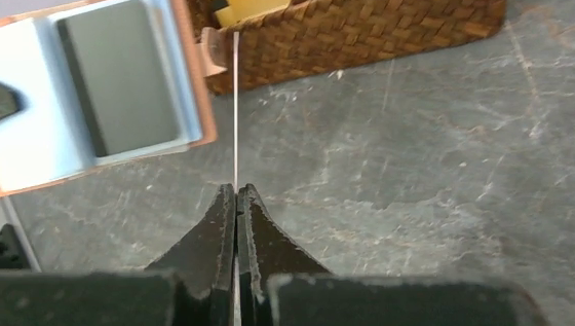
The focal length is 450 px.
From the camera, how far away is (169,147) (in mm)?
273

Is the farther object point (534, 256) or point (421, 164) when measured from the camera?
point (421, 164)

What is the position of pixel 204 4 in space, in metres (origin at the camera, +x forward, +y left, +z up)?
(0.430, 0.083, 0.158)

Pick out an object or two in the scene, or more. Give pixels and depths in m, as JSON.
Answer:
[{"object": "brown wicker basket", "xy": [384, 2], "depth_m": 0.270}]

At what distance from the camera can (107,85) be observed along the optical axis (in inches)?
10.11

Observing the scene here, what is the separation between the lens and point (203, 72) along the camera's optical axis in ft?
0.886

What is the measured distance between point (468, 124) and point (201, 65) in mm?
166

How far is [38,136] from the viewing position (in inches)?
9.97

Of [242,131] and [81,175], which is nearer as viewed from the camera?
[81,175]

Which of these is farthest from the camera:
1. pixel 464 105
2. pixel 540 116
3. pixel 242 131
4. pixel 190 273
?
pixel 242 131

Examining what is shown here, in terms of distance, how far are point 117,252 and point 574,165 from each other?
14.83 inches

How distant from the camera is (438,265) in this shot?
0.846ft

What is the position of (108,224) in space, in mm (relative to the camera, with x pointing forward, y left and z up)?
(457, 190, -65)

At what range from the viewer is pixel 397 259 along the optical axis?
0.272m

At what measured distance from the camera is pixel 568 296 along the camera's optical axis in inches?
8.70

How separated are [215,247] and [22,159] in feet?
0.732

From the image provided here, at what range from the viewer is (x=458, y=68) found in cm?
29.4

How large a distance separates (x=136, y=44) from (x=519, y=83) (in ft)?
0.740
